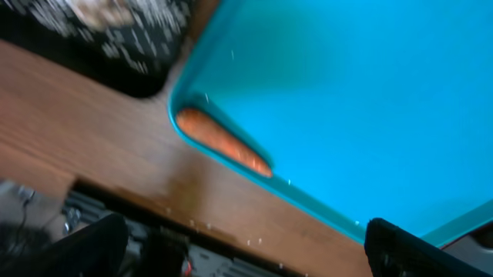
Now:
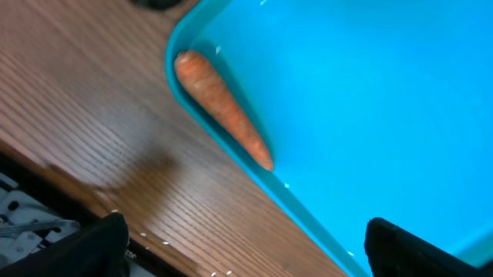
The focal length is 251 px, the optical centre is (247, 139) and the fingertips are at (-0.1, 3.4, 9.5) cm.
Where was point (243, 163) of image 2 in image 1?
[247, 175]
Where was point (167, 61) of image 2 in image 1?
[171, 120]
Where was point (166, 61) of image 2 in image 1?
[171, 120]
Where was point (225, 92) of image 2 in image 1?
[218, 132]
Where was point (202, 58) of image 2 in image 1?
[194, 113]
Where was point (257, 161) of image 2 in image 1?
[257, 172]
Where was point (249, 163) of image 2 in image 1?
[253, 173]
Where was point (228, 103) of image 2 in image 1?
[223, 139]
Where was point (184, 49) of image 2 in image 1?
[180, 109]
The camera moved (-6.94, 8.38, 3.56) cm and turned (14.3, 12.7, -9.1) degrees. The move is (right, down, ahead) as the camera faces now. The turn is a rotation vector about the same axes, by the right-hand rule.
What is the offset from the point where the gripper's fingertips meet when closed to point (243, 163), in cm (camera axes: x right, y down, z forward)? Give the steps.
Match in image 1: (247, 175)
Lens distortion: small
With the camera's turn undone = (247, 175) rotated by (-14.3, -12.7, 9.1) degrees = (177, 240)
Disparity in y = 240 − 163 = 77 px
Pixels from centre = 240 − 139 = 101 px
Depth = (focal length × move down − pixels from centre × move ahead) ÷ disparity = (251 × 8.38 − 101 × 3.56) ÷ 77 = (2103.38 − 359.56) ÷ 77 = 1743.82 ÷ 77 = 22.6 cm
Right of the camera = (x − centre x) × depth ÷ focal length = (243 − 247) × 22.6 ÷ 251 = -0.4 cm
Down from the camera = (y − centre y) × depth ÷ focal length = (163 − 139) × 22.6 ÷ 251 = 2.2 cm
From the fingertips = (right, down, depth) − fingertips = (-0.4, 2.2, 22.6) − (-0.1, 3.4, 9.5) = (-0.3, -1.2, 13.1) cm
Is that point where the fingertips would close? no
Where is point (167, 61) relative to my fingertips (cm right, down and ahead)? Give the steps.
Match in image 1: (171, 120)
Lens distortion: small
With the camera's turn undone = (171, 120) rotated by (-14.3, -12.7, 9.1) degrees = (103, 166)
Disparity in y = 166 − 61 = 105 px
Pixels from centre = 166 − 139 = 27 px
Depth = (focal length × move down − pixels from centre × move ahead) ÷ disparity = (251 × 8.38 − 27 × 3.56) ÷ 105 = (2103.38 − 96.12) ÷ 105 = 2007.26 ÷ 105 = 19.1 cm
Right of the camera = (x − centre x) × depth ÷ focal length = (167 − 247) × 19.1 ÷ 251 = -6.1 cm
Down from the camera = (y − centre y) × depth ÷ focal length = (61 − 139) × 19.1 ÷ 251 = -5.9 cm
From the fingertips = (right, down, depth) − fingertips = (-6.1, -5.9, 19.1) − (-0.1, 3.4, 9.5) = (-6.0, -9.3, 9.6) cm
Is that point where the fingertips would close? no
